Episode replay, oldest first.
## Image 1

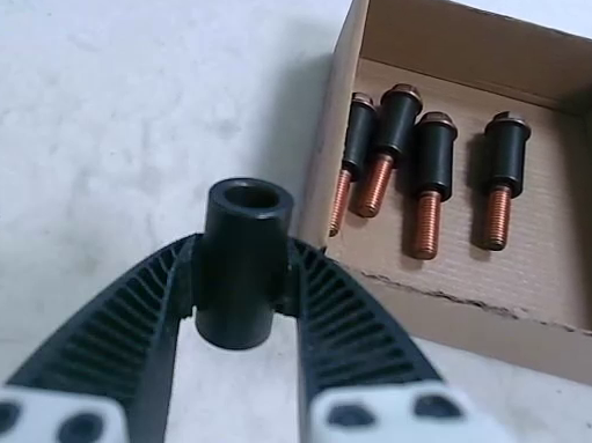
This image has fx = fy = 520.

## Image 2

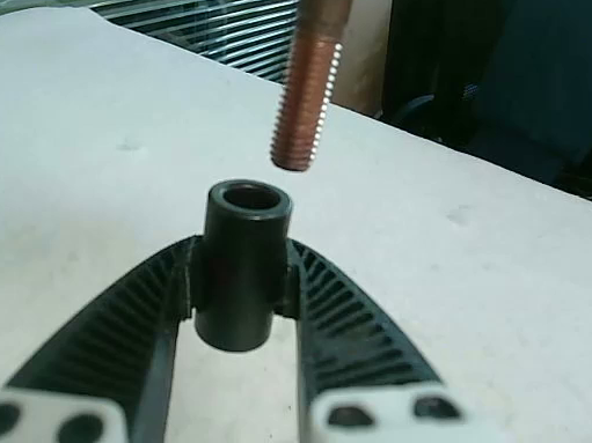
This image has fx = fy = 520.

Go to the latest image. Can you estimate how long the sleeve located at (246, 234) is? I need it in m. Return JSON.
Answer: {"result_m": 0.04}
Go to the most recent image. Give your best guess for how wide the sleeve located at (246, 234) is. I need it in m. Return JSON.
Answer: {"result_m": 0.02}
